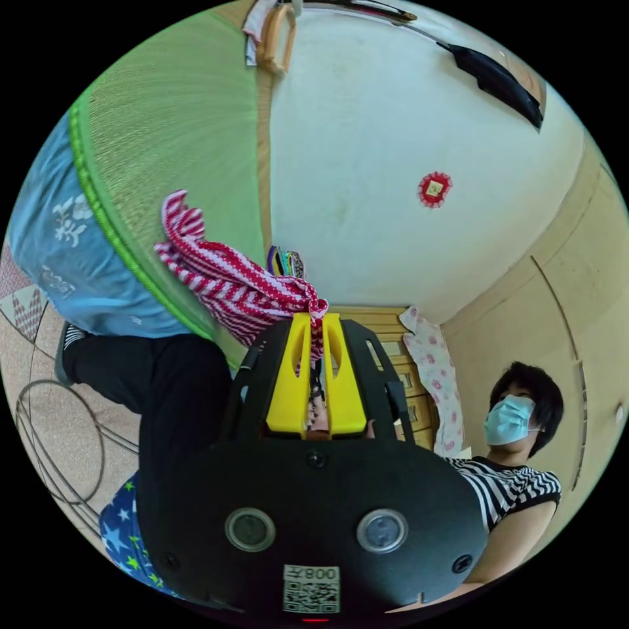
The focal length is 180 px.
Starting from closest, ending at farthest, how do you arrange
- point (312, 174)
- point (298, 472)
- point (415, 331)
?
1. point (298, 472)
2. point (312, 174)
3. point (415, 331)

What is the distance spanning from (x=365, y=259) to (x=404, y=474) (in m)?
1.606

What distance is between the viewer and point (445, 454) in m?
1.322

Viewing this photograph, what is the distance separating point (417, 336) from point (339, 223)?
152.0 centimetres

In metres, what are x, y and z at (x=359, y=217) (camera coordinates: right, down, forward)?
(0.285, -0.715, 1.140)

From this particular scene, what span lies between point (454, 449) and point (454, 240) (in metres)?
2.082

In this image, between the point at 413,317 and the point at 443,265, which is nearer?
the point at 443,265

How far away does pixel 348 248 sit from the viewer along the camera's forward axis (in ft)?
4.552

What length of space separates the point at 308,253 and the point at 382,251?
61.1 centimetres

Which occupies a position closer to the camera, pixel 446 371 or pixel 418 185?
pixel 418 185

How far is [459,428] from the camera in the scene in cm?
144.5

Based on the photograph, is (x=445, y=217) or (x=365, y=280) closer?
(x=445, y=217)

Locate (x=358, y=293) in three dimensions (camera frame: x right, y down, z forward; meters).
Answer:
(0.422, -0.286, 1.909)

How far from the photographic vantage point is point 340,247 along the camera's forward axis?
137.7cm

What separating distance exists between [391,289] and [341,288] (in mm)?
539

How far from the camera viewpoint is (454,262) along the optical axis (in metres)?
1.466

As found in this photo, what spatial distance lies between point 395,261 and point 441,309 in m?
1.269

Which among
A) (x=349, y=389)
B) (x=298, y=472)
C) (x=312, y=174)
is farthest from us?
(x=312, y=174)

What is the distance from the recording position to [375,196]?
3.286 ft

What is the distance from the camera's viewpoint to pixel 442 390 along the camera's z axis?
5.288 ft

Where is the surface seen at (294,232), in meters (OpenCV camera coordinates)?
(-0.169, -0.630, 1.231)

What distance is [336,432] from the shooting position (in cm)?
6.2

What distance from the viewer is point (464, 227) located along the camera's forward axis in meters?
1.130
